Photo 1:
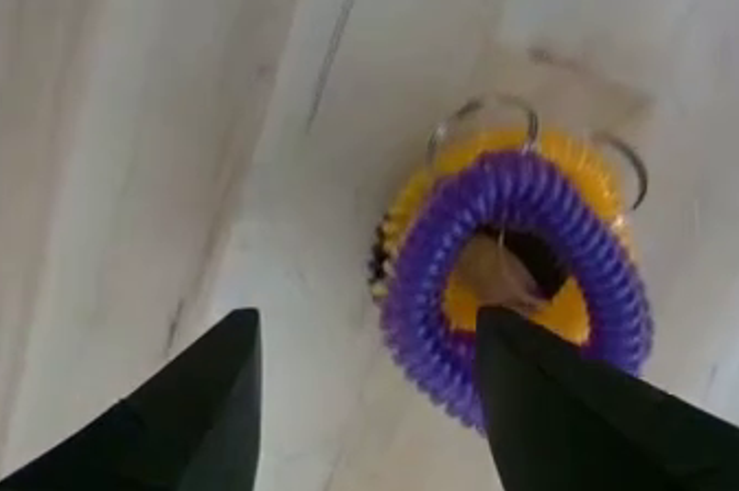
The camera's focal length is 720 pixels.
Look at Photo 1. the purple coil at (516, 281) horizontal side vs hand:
Right.
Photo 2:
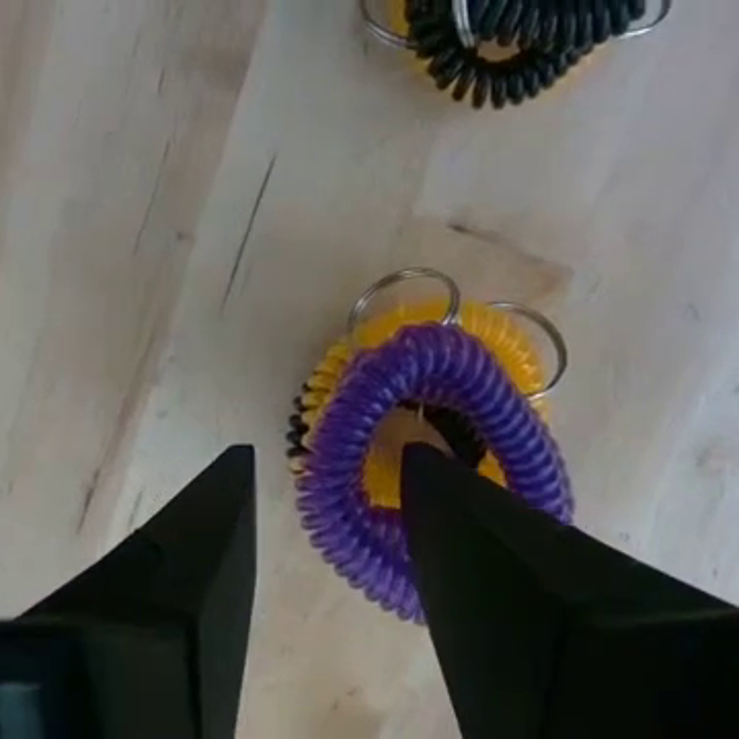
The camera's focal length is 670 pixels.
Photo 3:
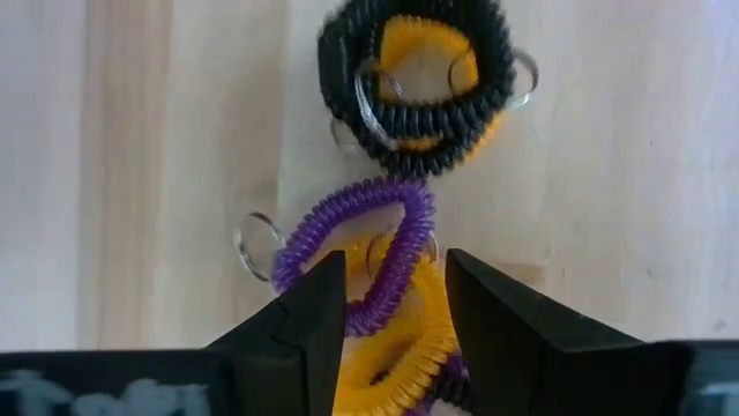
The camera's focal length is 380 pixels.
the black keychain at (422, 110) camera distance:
10 centimeters.
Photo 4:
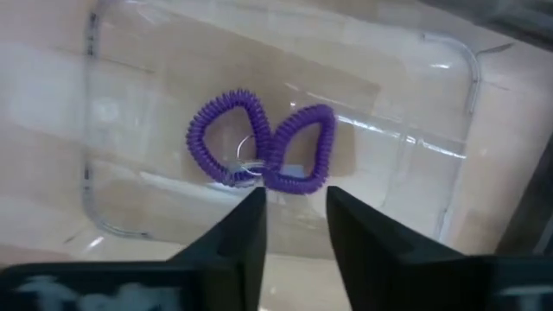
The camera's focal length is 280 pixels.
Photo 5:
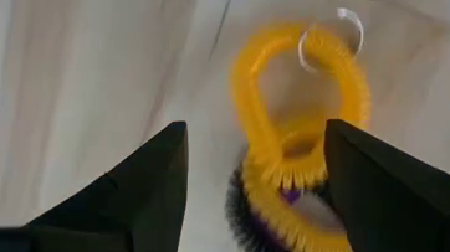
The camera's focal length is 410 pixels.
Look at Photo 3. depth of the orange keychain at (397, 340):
11 centimeters.
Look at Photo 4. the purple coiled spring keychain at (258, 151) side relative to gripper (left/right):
Left.
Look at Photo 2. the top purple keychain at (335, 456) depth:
12 centimeters.
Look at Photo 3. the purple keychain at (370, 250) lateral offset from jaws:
1 centimeter left.
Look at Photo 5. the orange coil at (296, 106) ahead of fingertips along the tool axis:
4 centimeters.
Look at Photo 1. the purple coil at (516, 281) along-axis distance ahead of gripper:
4 centimeters.
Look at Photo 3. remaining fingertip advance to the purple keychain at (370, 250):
1 centimeter.
